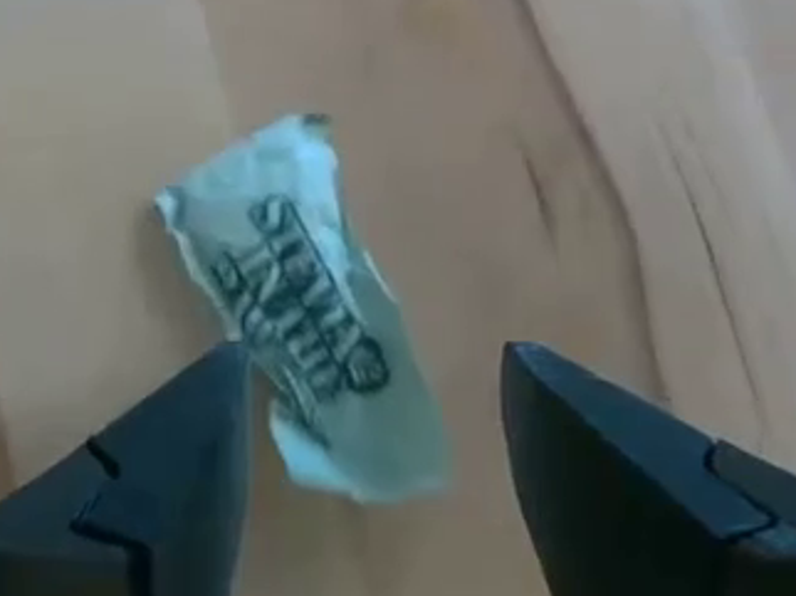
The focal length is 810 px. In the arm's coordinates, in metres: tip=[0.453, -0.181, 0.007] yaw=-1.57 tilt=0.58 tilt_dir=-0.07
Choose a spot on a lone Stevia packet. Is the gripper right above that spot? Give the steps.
Lone Stevia packet: at (305, 310)
Going straight down, the gripper lands at: (390, 388)
Error right in the picture ≈ -0.012 m
Error up in the picture ≈ 0.011 m
Picture right, in the arm's axes = (cos(yaw), sin(yaw)) = (cos(-1.57), sin(-1.57)) = (0.001, -1.000)
Picture up, in the arm's axes = (-sin(yaw), cos(yaw)) = (1.000, 0.001)
Move = error right × picture right + error up × picture up = -0.012 × (0.001, -1.000) + 0.011 × (1.000, 0.001) = (0.011, 0.012) m
Target = tip + move = (0.453, -0.181) + (0.011, 0.012) = (0.464, -0.169) m
Distance to move = √(0.011² + 0.012²) = 0.016 m
Lined up (within 0.02 m)? 0.016 < 0.02, so yes
